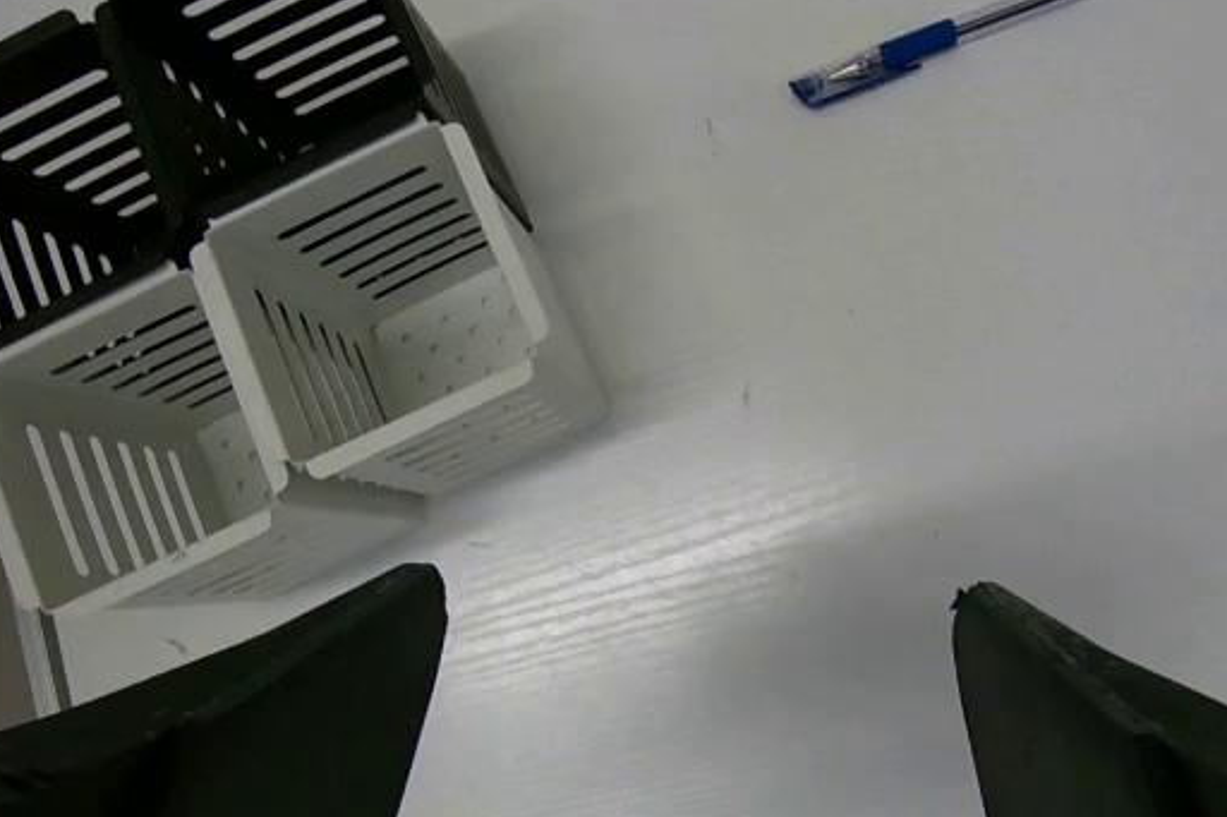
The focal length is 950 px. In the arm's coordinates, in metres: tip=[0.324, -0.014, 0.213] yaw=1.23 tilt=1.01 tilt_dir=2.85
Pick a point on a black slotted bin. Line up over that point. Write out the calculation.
Black slotted bin: at (73, 216)
Where the gripper would land: (759, 604)
Gap right in the image: about -0.245 m
Gap up in the image: about 0.136 m
Image right, in the arm's axes = (cos(yaw), sin(yaw)) = (cos(1.23), sin(1.23)) = (0.334, 0.942)
Image up, in the arm's axes = (-sin(yaw), cos(yaw)) = (-0.942, 0.334)
Move = gap right * image right + gap up * image up = -0.245 * (0.334, 0.942) + 0.136 * (-0.942, 0.334) = (-0.210, -0.185) m
New position = tip + move = (0.324, -0.014) + (-0.210, -0.185) = (0.114, -0.199) m
Distance to move = sqrt((-0.210)^2 + (-0.185)^2) = 0.280 m
Lined up to begin with (within 0.02 m)? 0.280 >= 0.02, so no
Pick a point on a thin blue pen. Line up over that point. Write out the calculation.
Thin blue pen: at (892, 61)
Where the gripper would land: (759, 604)
Gap right in the image: about 0.050 m
Gap up in the image: about 0.203 m
Image right, in the arm's axes = (cos(yaw), sin(yaw)) = (cos(1.23), sin(1.23)) = (0.334, 0.942)
Image up, in the arm's axes = (-sin(yaw), cos(yaw)) = (-0.942, 0.334)
Move = gap right * image right + gap up * image up = 0.050 * (0.334, 0.942) + 0.203 * (-0.942, 0.334) = (-0.175, 0.115) m
New position = tip + move = (0.324, -0.014) + (-0.175, 0.115) = (0.149, 0.101) m
Distance to move = sqrt((-0.175)^2 + 0.115^2) = 0.209 m
Lined up to begin with (within 0.02 m)? 0.209 >= 0.02, so no
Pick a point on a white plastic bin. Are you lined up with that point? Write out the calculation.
White plastic bin: at (403, 350)
Where the gripper would land: (759, 604)
Gap right in the image: about -0.139 m
Gap up in the image: about 0.096 m
Image right, in the arm's axes = (cos(yaw), sin(yaw)) = (cos(1.23), sin(1.23)) = (0.334, 0.942)
Image up, in the arm's axes = (-sin(yaw), cos(yaw)) = (-0.942, 0.334)
Move = gap right * image right + gap up * image up = -0.139 * (0.334, 0.942) + 0.096 * (-0.942, 0.334) = (-0.137, -0.099) m
New position = tip + move = (0.324, -0.014) + (-0.137, -0.099) = (0.187, -0.113) m
Distance to move = sqrt((-0.137)^2 + (-0.099)^2) = 0.169 m
Lined up (within 0.02 m)? 0.169 >= 0.02, so no
